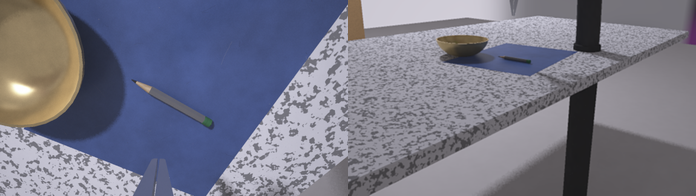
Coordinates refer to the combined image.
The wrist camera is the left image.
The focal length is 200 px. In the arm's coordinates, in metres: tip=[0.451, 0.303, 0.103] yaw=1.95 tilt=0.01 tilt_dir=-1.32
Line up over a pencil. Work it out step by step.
Pencil: pixel (175, 104)
Spot straight below the gripper: (168, 92)
Gap right in the picture ~ 0.009 m
Gap up in the picture ~ -0.011 m
Picture right, in the arm's axes = (cos(yaw), sin(yaw)) = (cos(1.95), sin(1.95)) = (-0.370, 0.929)
Picture up, in the arm's axes = (-sin(yaw), cos(yaw)) = (-0.929, -0.370)
Move = gap right * picture right + gap up * picture up = 0.009 * (-0.370, 0.929) + (-0.011) * (-0.929, -0.370) = (0.007, 0.012) m
Target = tip + move = (0.451, 0.303) + (0.007, 0.012) = (0.458, 0.315) m
Distance to move = sqrt(0.007**2 + 0.012**2) = 0.014 m
Already lined up (within 0.02 m)? 0.014 < 0.02, so yes
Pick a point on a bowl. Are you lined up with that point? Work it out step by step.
Bowl: pixel (37, 61)
Spot straight below the gripper: (168, 92)
Gap right in the picture ~ -0.143 m
Gap up in the picture ~ 0.035 m
Picture right, in the arm's axes = (cos(yaw), sin(yaw)) = (cos(1.95), sin(1.95)) = (-0.370, 0.929)
Picture up, in the arm's axes = (-sin(yaw), cos(yaw)) = (-0.929, -0.370)
Move = gap right * picture right + gap up * picture up = -0.143 * (-0.370, 0.929) + 0.035 * (-0.929, -0.370) = (0.020, -0.146) m
Target = tip + move = (0.451, 0.303) + (0.020, -0.146) = (0.471, 0.157) m
Distance to move = sqrt(0.020**2 + (-0.146)**2) = 0.147 m
Lined up (within 0.02 m)? 0.147 >= 0.02, so no
